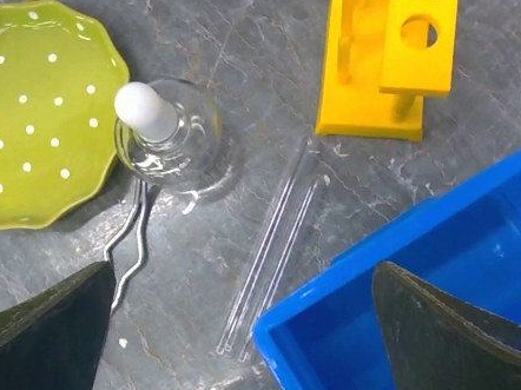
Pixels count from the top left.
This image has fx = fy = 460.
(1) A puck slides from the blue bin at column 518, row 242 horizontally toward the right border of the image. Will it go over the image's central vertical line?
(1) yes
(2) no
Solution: (2) no
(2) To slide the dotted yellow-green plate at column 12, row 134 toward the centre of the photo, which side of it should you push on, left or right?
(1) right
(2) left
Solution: (2) left
